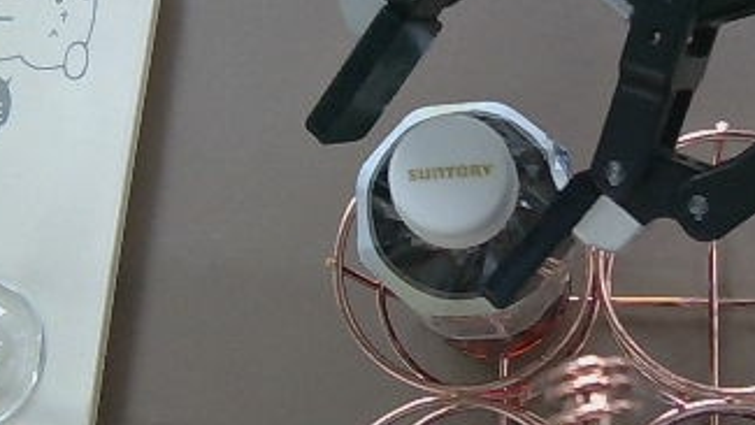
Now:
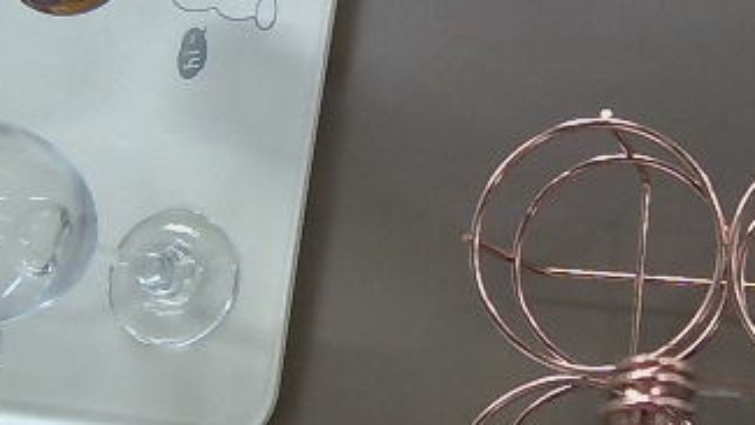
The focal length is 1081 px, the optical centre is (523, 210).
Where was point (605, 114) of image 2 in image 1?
hidden
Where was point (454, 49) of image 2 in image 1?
[280, 98]
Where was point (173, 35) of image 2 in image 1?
out of view
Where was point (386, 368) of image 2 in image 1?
out of view
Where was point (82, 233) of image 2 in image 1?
out of view
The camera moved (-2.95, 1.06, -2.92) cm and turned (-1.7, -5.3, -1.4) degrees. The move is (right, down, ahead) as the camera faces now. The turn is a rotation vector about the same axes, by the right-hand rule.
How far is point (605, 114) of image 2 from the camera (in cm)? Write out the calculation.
In image 1: hidden, so can't triangulate
Estimated depth ~ 50.9 cm
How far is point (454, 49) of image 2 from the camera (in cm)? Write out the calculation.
In image 1: (280, 98)
Lens distortion: small
Corrected for the turn = (280, 98) rotated by (1.7, 5.3, 1.4) degrees = (386, 63)
Shift in x = 386 - 454 = -68 px
Pixels from centre = 386 - 523 = -137 px
Depth = (focal length * move right - pixels from centre * move ahead) / shift = (1081 * (-2.95) - (-137) * (-2.92)) / (-68) = (-3188.95 - 400.04) / (-68) = -3588.99 / (-68) = 52.8 cm
